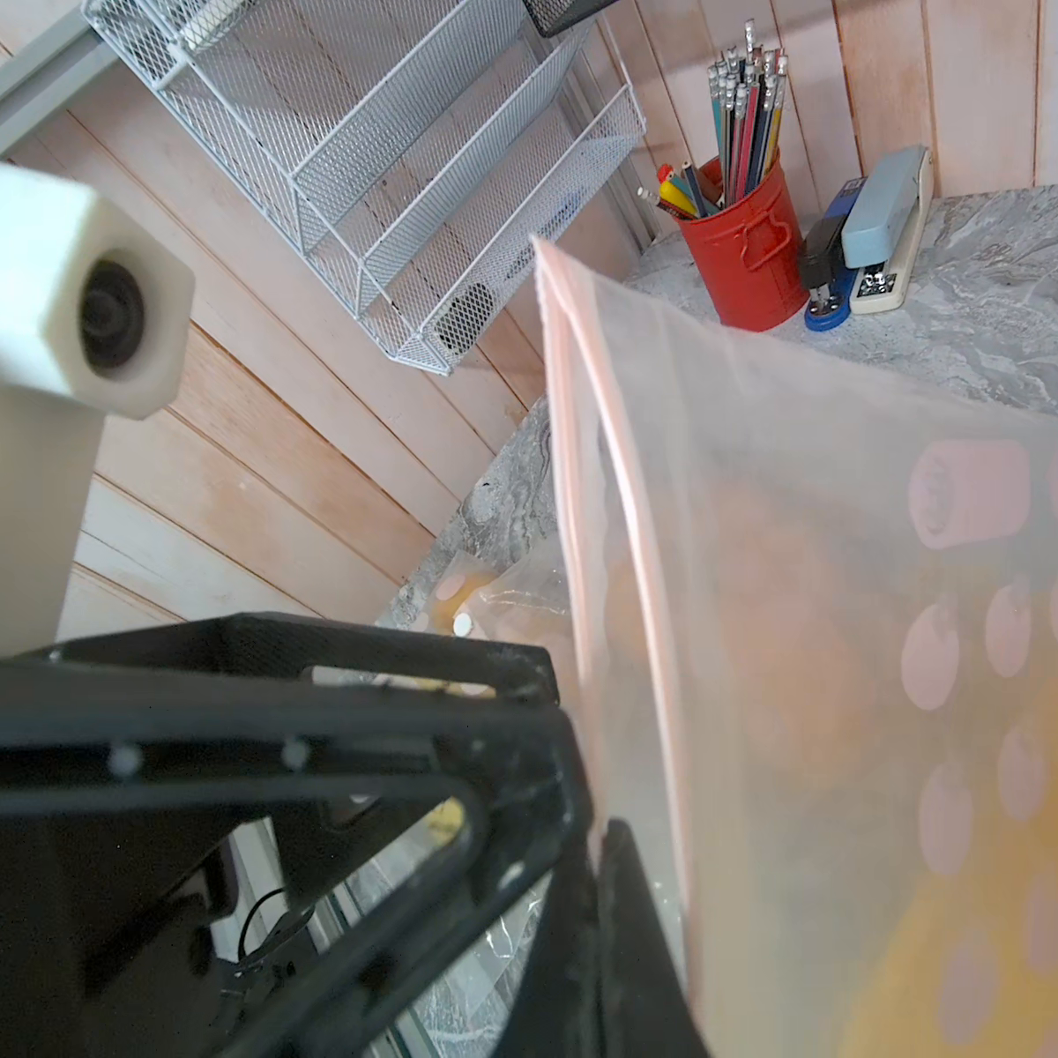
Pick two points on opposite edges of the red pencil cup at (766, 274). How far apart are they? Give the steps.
Real size ~ 11.0 cm
Opposite edges: (734, 203), (786, 319)
Apparent size = sqrt((786 - 734)**2 + (319 - 203)**2) = 127 px
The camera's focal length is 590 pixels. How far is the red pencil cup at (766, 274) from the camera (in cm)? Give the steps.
Depth = focal length * real size / apparent size = 590 * 11.0 / 127 = 51.1 cm
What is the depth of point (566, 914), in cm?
7.3
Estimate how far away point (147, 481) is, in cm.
51.9
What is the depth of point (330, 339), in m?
0.59
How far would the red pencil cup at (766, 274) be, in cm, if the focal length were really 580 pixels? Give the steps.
Depth = focal length * real size / apparent size = 580 * 11.0 / 127 = 50.2 cm
